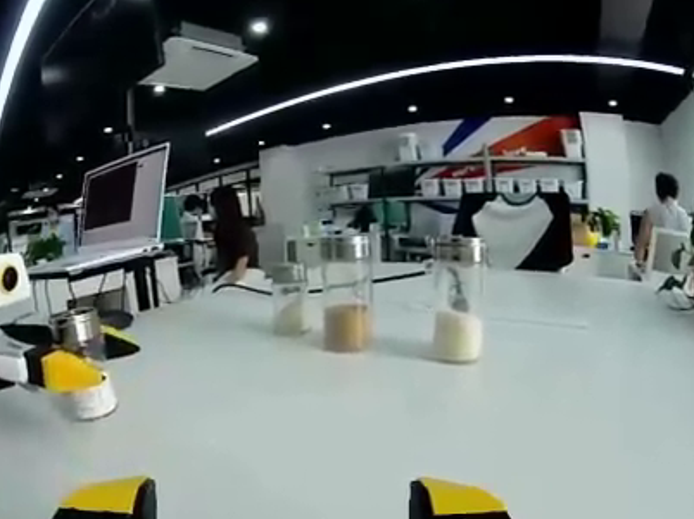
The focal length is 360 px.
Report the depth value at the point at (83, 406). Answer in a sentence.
I'd estimate 21.8 cm.

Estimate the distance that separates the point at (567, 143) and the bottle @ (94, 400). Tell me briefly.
Around 517.5 cm.

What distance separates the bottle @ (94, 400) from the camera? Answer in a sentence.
It's 22.4 cm away.

